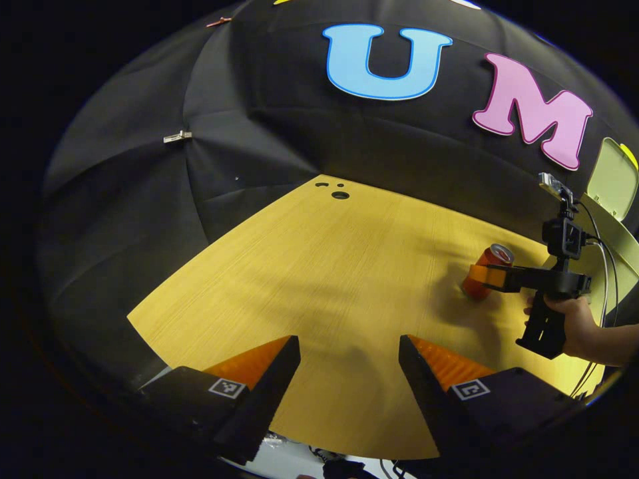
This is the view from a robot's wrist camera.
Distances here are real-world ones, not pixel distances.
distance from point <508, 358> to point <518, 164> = 53 cm.
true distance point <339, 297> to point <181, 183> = 64 cm.
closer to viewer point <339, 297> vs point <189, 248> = Point <339, 297>.
